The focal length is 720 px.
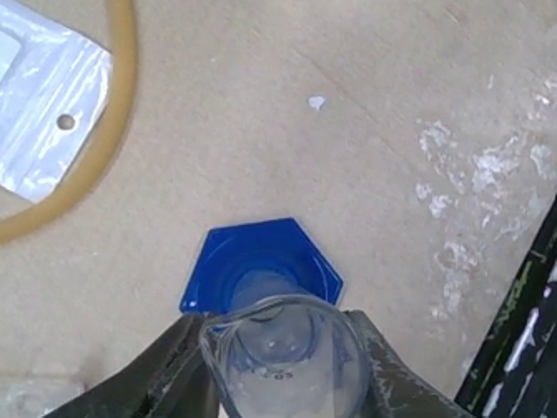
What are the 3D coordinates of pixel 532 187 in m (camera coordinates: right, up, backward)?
(0.097, 0.008, -0.267)

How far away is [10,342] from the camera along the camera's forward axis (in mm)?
250

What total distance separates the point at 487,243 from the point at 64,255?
154 millimetres

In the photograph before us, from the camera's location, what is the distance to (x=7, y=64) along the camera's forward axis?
25.2 centimetres

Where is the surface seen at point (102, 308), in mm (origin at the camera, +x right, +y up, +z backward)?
(-61, -35, -253)

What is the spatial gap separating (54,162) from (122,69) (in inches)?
1.59

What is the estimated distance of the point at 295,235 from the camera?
25.8 cm

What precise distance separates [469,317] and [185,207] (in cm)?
11.2

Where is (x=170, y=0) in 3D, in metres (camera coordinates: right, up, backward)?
(-0.039, 0.075, -0.261)

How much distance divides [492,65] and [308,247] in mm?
99

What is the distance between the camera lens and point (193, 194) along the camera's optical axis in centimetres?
25.8

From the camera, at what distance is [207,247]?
0.256 meters

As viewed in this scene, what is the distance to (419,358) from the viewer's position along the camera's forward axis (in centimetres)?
26.0

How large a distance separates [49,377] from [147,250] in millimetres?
55

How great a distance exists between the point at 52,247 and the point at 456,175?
0.486 feet

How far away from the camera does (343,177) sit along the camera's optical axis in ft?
0.860

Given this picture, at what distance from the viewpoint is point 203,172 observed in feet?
0.848

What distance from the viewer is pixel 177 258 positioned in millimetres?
256
